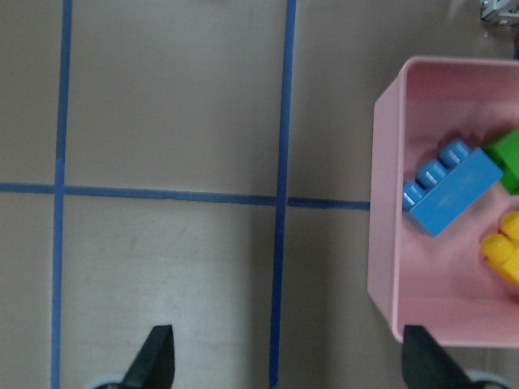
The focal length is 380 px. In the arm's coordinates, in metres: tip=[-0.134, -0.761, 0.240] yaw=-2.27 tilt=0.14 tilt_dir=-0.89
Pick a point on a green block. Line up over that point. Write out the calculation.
Green block: pixel (501, 150)
Spot straight below the gripper: (269, 254)
Offset right in the image ≈ 0.233 m
Offset up in the image ≈ 0.104 m
Image right, in the arm's axes = (cos(yaw), sin(yaw)) = (cos(-2.27), sin(-2.27)) = (-0.644, -0.765)
Image up, in the arm's axes = (-sin(yaw), cos(yaw)) = (0.765, -0.644)
Move = offset right · image right + offset up · image up = 0.233 · (-0.644, -0.765) + 0.104 · (0.765, -0.644) = (-0.070, -0.245) m
New position = tip + move = (-0.134, -0.761) + (-0.070, -0.245) = (-0.204, -1.006) m
Length of the move = √((-0.070)² + (-0.245)²) = 0.255 m
Lined up before moving (within 0.02 m)? 0.255 ≥ 0.02, so no
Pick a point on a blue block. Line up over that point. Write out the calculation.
Blue block: pixel (449, 184)
Spot straight below the gripper: (269, 254)
Offset right in the image ≈ 0.179 m
Offset up in the image ≈ 0.071 m
Image right, in the arm's axes = (cos(yaw), sin(yaw)) = (cos(-2.27), sin(-2.27)) = (-0.644, -0.765)
Image up, in the arm's axes = (-sin(yaw), cos(yaw)) = (0.765, -0.644)
Move = offset right · image right + offset up · image up = 0.179 · (-0.644, -0.765) + 0.071 · (0.765, -0.644) = (-0.061, -0.183) m
New position = tip + move = (-0.134, -0.761) + (-0.061, -0.183) = (-0.195, -0.944) m
Length of the move = √((-0.061)² + (-0.183)²) = 0.193 m
Lined up before moving (within 0.02 m)? 0.193 ≥ 0.02, so no
